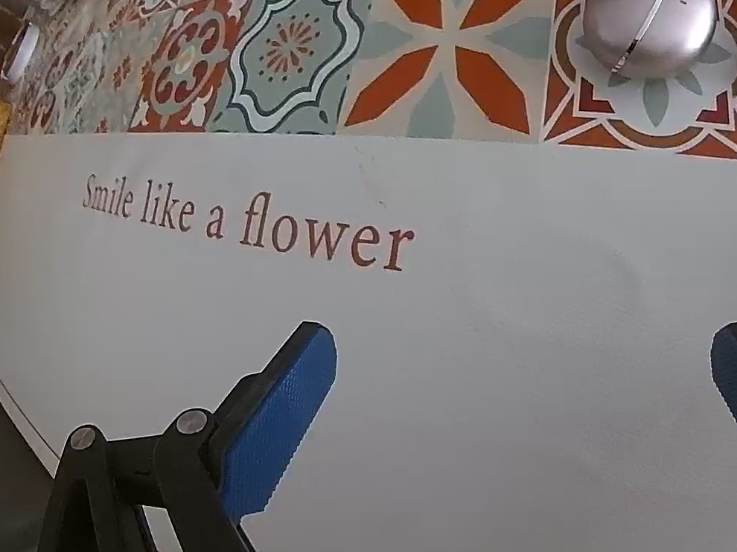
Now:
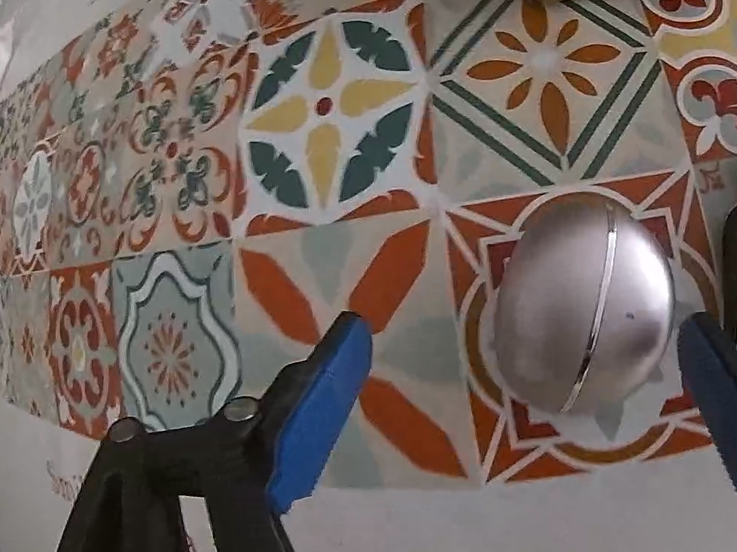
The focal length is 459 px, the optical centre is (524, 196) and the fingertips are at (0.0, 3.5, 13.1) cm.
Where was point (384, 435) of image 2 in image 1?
[469, 94]
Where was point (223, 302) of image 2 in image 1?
[362, 2]
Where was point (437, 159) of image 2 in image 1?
out of view
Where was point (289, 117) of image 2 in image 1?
out of view
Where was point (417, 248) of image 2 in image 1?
out of view
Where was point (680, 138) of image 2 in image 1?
out of view
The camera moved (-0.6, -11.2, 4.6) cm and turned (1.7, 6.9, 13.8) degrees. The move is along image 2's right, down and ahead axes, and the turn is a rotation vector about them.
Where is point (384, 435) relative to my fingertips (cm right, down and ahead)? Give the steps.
Same point in image 1: (469, 94)
Lens distortion: too large to triangulate
Depth by eye ≈ 13.9 cm
Right of the camera ≈ -4.9 cm
Down from the camera ≈ 8.3 cm
Offset = (right, down, depth) - fingertips = (-4.9, 8.3, 13.9) - (0.0, 3.5, 13.1) = (-4.9, 4.8, 0.8) cm
Would the fingertips close on that exact spot? no
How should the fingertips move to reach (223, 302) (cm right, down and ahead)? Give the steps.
Same point in image 1: (362, 2)
Lens distortion: too large to triangulate
Depth by eye ≈ 15.5 cm
Right of the camera ≈ -12.3 cm
Down from the camera ≈ 4.3 cm
Offset = (right, down, depth) - fingertips = (-12.3, 4.3, 15.5) - (0.0, 3.5, 13.1) = (-12.3, 0.8, 2.4) cm
Would the fingertips close on that exact spot? no
